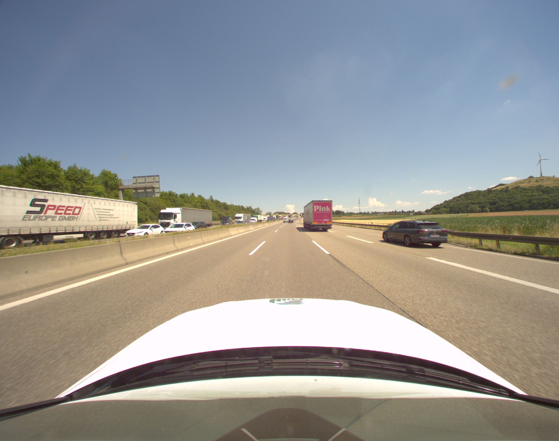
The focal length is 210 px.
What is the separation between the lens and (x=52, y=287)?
4985 mm

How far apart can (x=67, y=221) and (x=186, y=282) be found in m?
19.7

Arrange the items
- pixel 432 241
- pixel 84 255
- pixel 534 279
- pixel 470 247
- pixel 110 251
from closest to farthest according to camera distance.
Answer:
pixel 534 279, pixel 84 255, pixel 110 251, pixel 432 241, pixel 470 247

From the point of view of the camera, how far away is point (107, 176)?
51.9m

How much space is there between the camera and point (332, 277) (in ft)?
18.4

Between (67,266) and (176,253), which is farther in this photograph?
(176,253)

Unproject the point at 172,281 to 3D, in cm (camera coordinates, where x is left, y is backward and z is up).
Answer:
(287, -540, -159)

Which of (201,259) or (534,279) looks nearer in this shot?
(534,279)

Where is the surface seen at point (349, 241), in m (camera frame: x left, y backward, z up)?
(-4.63, -14.54, -1.55)

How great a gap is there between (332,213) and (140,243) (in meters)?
20.6

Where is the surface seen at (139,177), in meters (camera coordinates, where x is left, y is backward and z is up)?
(23.69, -34.40, 6.79)

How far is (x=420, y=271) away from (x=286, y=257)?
15.1 ft

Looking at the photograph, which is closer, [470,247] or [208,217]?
[470,247]

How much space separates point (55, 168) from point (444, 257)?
56.5m

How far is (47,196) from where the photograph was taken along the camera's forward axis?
15913mm

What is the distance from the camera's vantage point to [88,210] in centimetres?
1918

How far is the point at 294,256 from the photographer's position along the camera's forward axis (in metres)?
8.75

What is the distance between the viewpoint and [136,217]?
25.2m

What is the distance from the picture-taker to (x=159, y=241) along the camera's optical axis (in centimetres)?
984

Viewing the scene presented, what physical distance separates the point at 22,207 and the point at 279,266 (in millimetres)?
19422

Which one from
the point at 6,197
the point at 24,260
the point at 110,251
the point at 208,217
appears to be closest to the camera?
the point at 24,260

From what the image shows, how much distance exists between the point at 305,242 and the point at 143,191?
32021 mm

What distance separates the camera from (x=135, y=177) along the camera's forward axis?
34.4 metres
